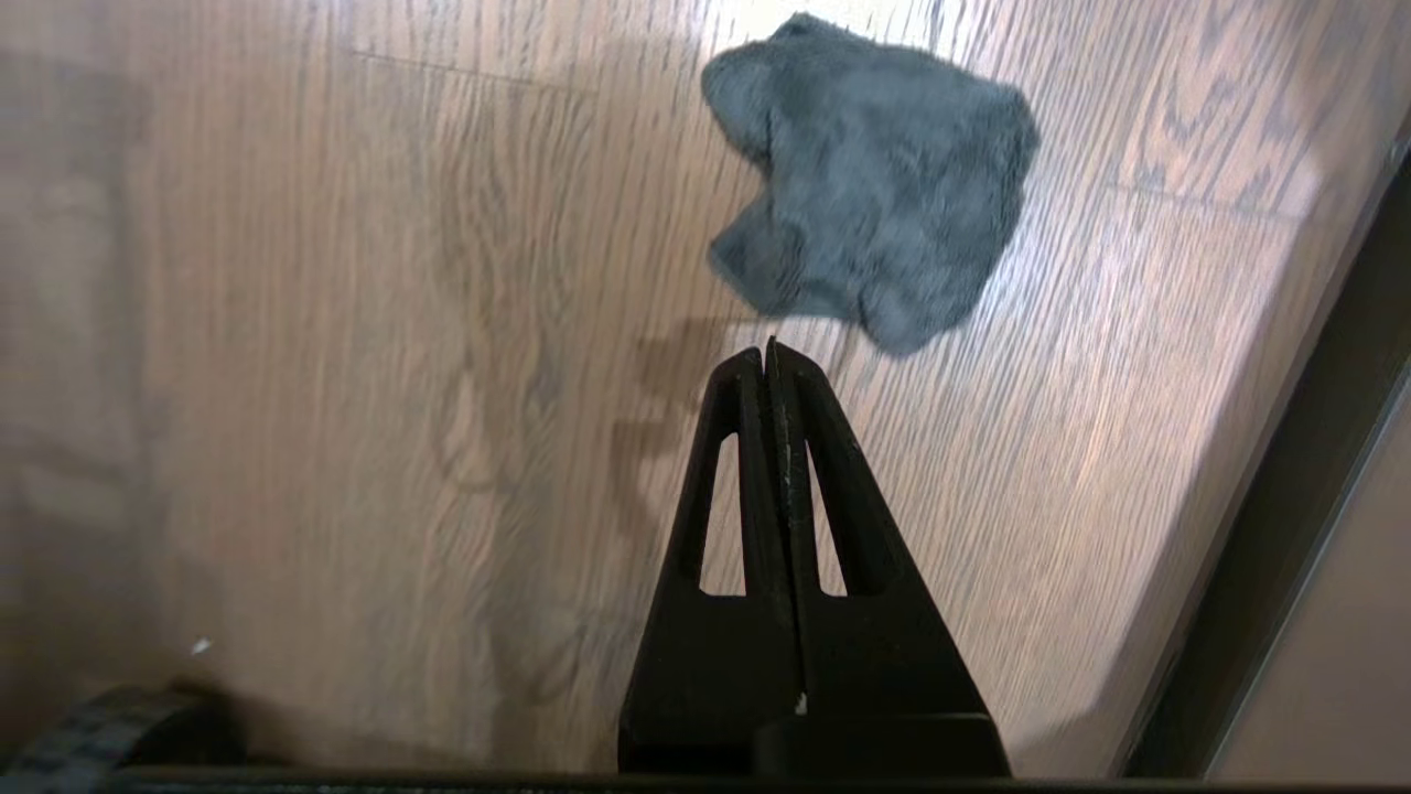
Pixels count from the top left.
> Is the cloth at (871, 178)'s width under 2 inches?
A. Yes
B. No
B
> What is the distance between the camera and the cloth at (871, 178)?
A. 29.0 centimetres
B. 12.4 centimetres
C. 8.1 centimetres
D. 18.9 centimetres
A
